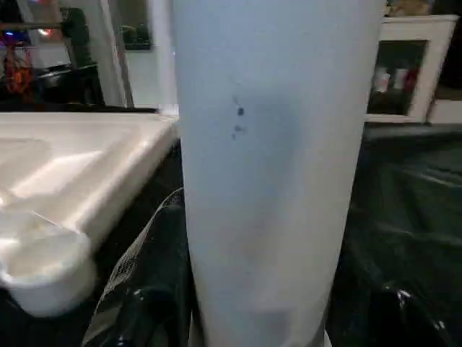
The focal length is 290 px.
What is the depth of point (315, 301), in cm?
6.7
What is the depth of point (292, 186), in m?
0.05
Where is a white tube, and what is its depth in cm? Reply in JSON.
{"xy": [275, 74], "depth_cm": 4.4}
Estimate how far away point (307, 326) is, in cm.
7.0
